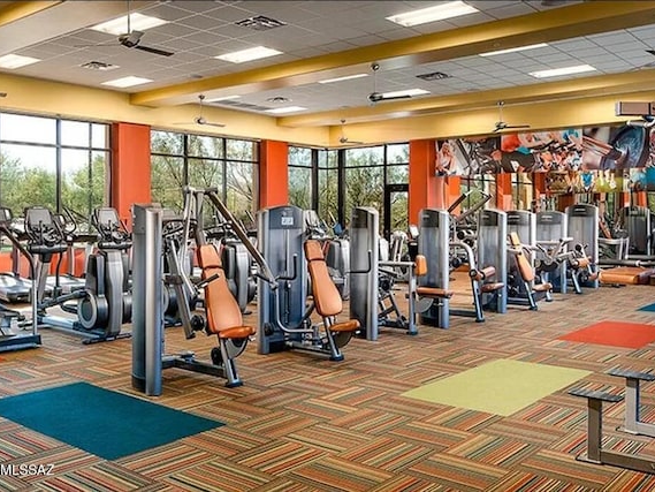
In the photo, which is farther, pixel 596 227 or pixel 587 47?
pixel 596 227

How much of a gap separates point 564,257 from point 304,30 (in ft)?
18.4

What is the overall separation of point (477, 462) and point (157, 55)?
791 cm

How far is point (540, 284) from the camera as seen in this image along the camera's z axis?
1026 centimetres

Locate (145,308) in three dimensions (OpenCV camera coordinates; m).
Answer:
(-1.32, 0.45, 4.96)

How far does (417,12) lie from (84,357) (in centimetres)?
505

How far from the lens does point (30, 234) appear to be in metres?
8.03

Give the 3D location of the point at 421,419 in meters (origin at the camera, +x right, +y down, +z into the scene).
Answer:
(0.61, 1.13, 4.46)

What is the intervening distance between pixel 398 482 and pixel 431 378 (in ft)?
7.33

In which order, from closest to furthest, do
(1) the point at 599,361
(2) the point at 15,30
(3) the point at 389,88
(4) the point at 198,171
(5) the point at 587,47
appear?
(1) the point at 599,361, (2) the point at 15,30, (5) the point at 587,47, (3) the point at 389,88, (4) the point at 198,171

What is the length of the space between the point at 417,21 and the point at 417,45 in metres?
0.76

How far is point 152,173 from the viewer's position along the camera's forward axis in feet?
45.9

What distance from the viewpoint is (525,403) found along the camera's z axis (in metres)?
4.84

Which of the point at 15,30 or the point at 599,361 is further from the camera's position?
the point at 15,30

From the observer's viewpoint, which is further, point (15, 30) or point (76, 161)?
point (76, 161)

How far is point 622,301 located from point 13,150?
10.3 metres

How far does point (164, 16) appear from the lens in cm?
778

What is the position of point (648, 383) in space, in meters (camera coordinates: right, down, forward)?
(2.52, 1.07, 5.40)

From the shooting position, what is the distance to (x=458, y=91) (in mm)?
12707

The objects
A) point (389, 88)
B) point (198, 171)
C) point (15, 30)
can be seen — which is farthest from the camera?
point (198, 171)

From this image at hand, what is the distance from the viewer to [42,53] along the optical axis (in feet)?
31.8

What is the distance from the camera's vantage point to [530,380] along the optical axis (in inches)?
216

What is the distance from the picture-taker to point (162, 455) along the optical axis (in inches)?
147
